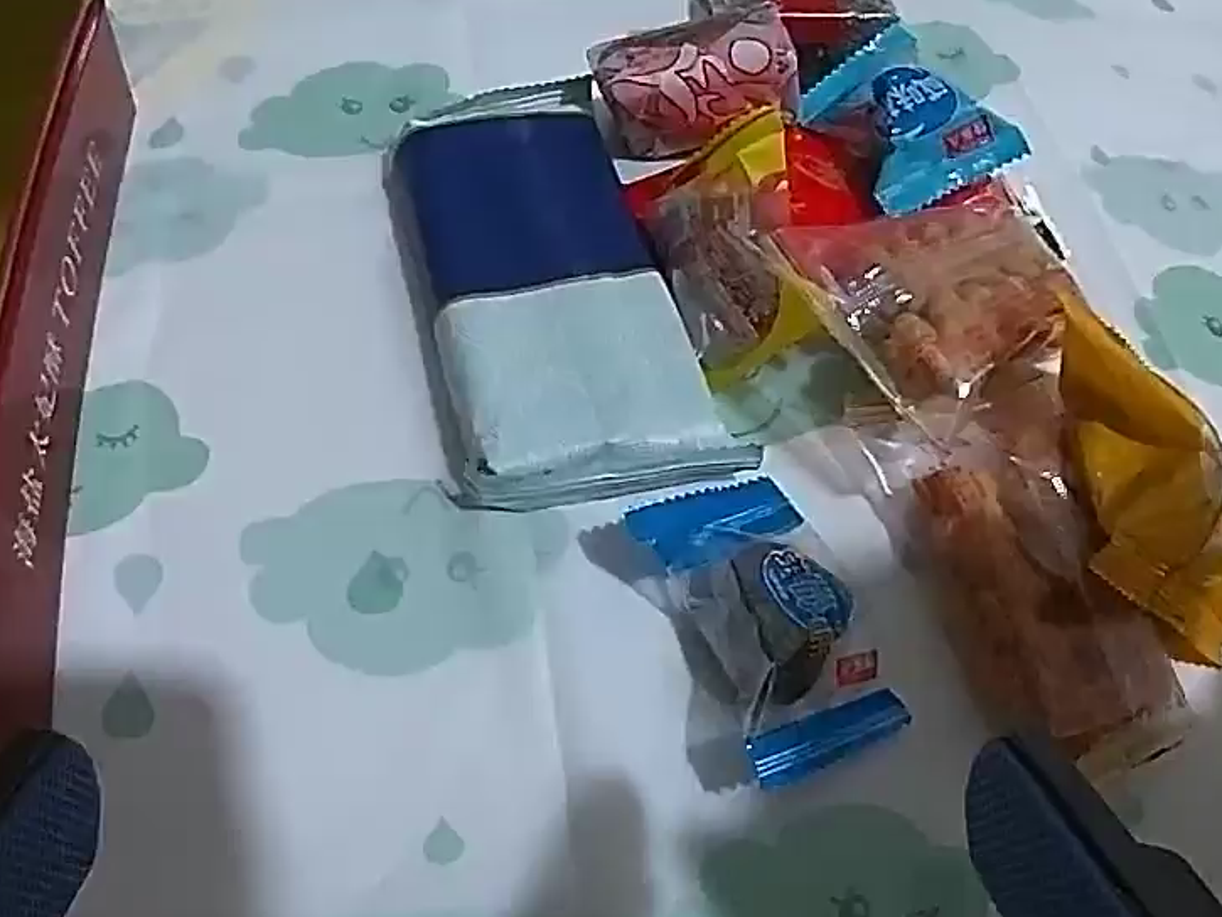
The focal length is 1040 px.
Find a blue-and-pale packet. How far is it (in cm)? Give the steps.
Pixel: (757, 597)
Edges: (705, 652), (844, 580)
Size in the image = sqrt((844 - 705)^2 + (652 - 580)^2) = 157 px
Actual size ≈ 3.0 cm
Distance = focal length * actual size / size in the image = 1040 * 3.0 / 157 = 19.9 cm
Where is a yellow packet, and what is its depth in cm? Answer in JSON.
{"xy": [1160, 489], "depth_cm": 18.0}
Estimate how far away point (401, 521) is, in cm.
22.1
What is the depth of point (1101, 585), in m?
0.191
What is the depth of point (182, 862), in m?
0.180
